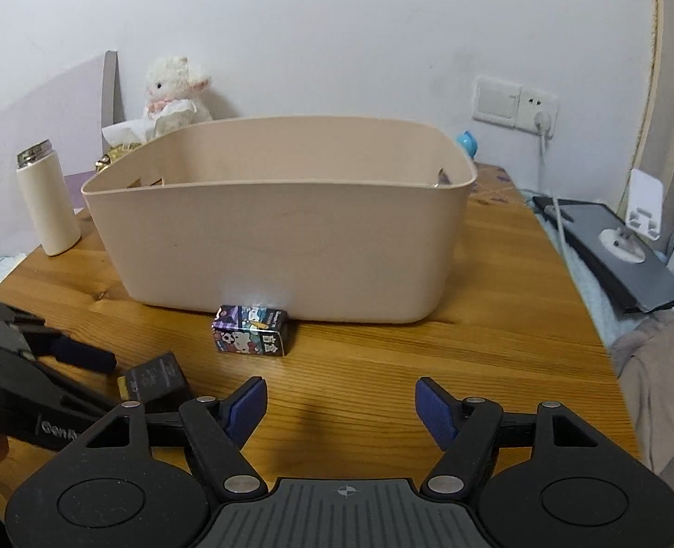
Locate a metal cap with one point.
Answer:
[35, 155]

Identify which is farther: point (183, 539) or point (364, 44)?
point (364, 44)

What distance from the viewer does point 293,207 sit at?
191 millimetres

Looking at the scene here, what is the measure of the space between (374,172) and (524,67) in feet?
1.448

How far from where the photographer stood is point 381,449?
0.592ft

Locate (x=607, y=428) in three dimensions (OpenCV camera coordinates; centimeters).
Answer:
(19.7, 10.7, 17.3)

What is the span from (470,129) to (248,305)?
22.57 inches

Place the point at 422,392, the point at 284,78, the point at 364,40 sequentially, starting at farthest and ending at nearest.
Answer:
the point at 284,78
the point at 364,40
the point at 422,392

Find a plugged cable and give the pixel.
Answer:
(540,114)

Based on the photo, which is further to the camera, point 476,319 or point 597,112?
point 597,112

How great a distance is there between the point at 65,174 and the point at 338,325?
0.888 meters

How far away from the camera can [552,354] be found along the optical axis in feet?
0.772

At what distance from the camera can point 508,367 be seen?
0.227 m

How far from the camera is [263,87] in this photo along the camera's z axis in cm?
61.8

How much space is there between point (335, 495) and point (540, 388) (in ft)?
0.724

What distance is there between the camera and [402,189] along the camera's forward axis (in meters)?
0.180

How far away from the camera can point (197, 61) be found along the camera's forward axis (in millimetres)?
591

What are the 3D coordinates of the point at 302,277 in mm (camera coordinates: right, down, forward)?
(-23, 2, 225)

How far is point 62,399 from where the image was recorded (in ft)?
0.330
